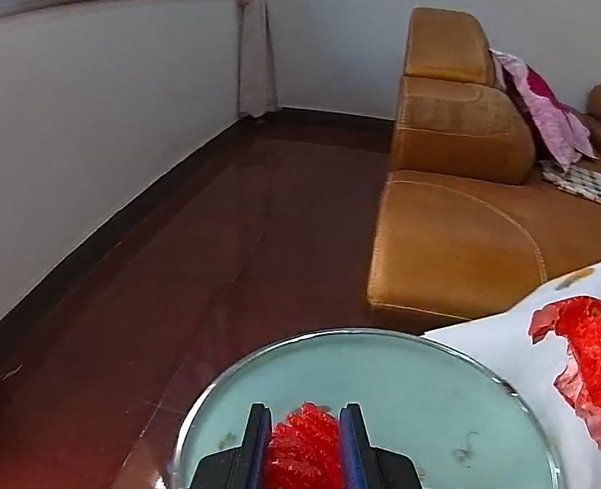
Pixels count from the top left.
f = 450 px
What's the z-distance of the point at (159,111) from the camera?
I'd estimate 170.0 centimetres.
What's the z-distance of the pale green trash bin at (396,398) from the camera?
I'd estimate 32.3 centimetres.
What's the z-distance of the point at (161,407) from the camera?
I'd estimate 95.7 centimetres.
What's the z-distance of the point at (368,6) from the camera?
I'd estimate 232.7 centimetres.
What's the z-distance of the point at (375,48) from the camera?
I'd estimate 244.5 centimetres.
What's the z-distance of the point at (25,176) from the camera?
I'd estimate 105.0 centimetres.
